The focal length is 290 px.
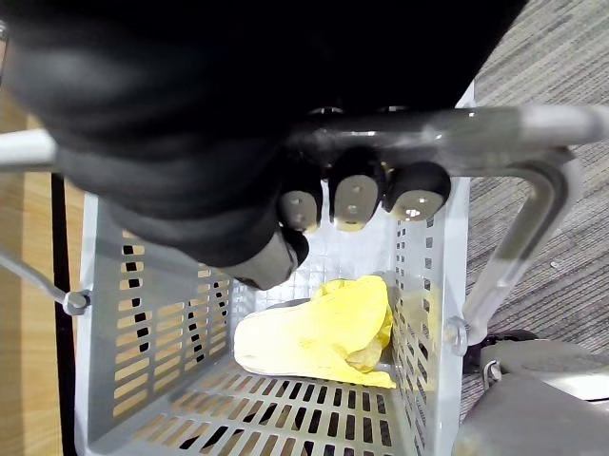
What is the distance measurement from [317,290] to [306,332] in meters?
0.055

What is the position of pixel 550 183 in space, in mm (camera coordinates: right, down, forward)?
(61, -13, 68)

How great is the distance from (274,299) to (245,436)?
0.163 metres

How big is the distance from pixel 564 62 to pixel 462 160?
28.08 inches

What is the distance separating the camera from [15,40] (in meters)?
0.040

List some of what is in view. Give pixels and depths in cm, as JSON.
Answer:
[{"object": "basket", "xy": [144, 324], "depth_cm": 25.6}]

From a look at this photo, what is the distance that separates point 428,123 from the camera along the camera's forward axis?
0.064 m

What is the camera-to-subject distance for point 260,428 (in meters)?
0.240

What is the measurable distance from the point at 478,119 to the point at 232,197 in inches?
2.16

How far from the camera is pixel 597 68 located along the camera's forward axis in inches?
19.60

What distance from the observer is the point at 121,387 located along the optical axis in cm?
23.4

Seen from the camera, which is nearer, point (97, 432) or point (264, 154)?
point (264, 154)

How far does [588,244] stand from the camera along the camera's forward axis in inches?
19.49

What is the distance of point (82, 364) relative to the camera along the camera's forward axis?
0.682 ft

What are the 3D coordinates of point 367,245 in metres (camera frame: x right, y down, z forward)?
(0.086, 0.008, 0.347)

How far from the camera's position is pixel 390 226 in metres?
0.340

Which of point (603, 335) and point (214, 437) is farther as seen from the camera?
point (603, 335)

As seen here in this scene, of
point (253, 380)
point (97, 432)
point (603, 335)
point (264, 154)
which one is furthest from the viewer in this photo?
point (603, 335)
